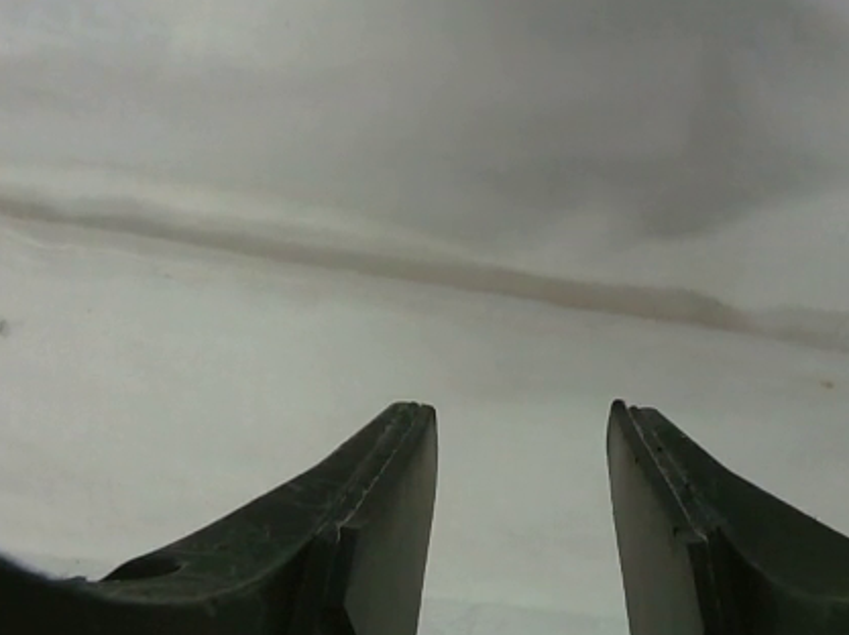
What forward advance puts the fingertips level with the pale cloth at x=487, y=88?
=> ~5.6 cm.
Does the direction the gripper faces take it within 1.6 cm of the pale cloth at x=487, y=88? Write 1 for yes and 0 for no.
=> 0
